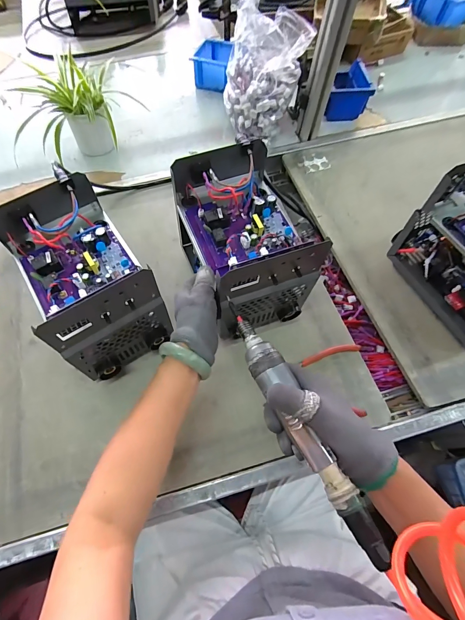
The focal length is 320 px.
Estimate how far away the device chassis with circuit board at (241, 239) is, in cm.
49.0
